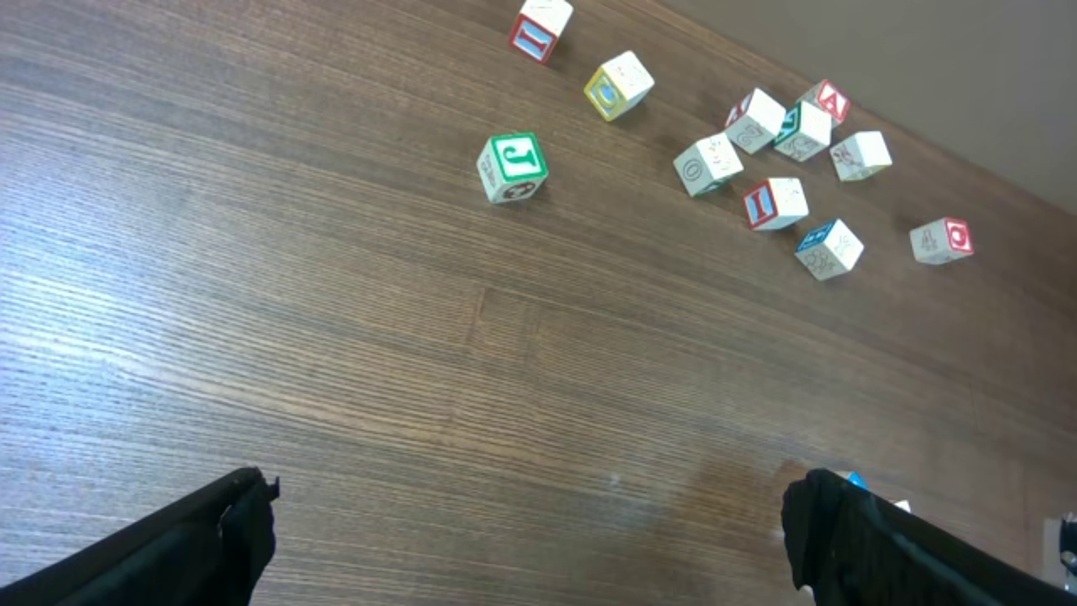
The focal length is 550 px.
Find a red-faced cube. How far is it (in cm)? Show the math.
Pixel: (939, 238)
Endpoints: (935, 220), (947, 261)
Size in pixels = √((947 - 935)² + (261 - 220)²) = 43 px
Real size ≈ 3.6 cm
Distance from the camera = focal length · real size / size in pixels = 550 · 3.6 / 43 = 46.0 cm
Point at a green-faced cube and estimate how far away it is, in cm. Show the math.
Pixel: (514, 174)
Endpoints: (504, 136), (520, 199)
Size in pixels = √((520 - 504)² + (199 - 136)²) = 65 px
Real size ≈ 3.9 cm
Distance from the camera = focal length · real size / size in pixels = 550 · 3.9 / 65 = 33.0 cm
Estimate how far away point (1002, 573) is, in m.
0.06
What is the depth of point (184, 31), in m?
0.30
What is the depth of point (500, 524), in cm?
29.2
